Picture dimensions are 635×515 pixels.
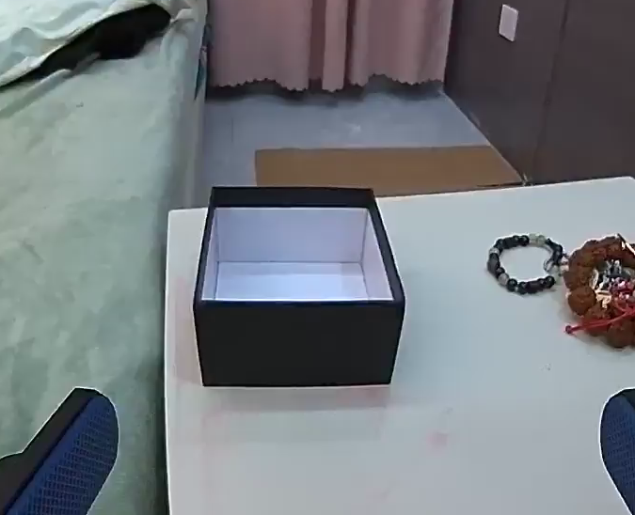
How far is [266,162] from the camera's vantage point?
58.29 inches

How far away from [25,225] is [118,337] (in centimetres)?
15.8

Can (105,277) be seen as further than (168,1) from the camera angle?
No

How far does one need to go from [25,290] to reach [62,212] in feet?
0.32

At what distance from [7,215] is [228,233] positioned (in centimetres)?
20.9

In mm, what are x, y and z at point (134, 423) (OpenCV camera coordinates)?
(-98, 88, 288)

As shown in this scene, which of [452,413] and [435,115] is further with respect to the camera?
[435,115]

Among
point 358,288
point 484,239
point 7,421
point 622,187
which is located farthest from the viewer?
point 622,187

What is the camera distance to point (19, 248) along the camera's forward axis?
0.39 m

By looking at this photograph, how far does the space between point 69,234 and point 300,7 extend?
4.607 feet

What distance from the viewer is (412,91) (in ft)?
6.33

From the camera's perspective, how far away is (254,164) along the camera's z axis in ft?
4.82

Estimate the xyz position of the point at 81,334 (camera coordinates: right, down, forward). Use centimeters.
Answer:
(-14.5, 4.8, 33.4)

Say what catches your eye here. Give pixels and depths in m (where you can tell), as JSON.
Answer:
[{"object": "dark bead bracelet", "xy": [526, 264]}, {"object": "white table", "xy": [446, 511], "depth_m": 0.245}, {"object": "open black box", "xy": [300, 290]}]

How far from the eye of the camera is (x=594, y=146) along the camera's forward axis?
1101mm

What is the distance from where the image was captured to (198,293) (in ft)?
0.91

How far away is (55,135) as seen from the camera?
1.863 feet

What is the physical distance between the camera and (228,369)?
0.30 meters
